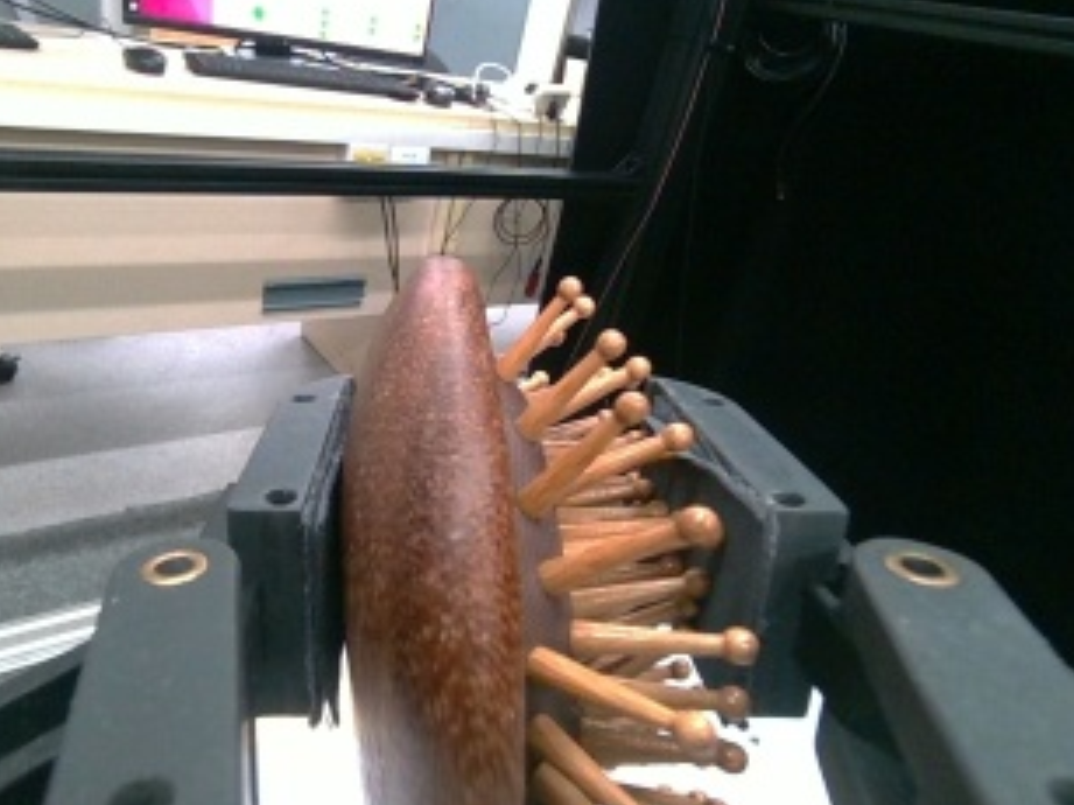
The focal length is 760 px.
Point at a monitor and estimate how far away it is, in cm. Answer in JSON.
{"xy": [355, 15], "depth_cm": 155.0}
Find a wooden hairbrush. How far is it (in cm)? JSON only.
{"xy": [477, 561], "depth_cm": 7.0}
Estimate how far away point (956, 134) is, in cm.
105.4
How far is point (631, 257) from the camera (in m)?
1.32
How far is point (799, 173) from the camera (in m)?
1.28
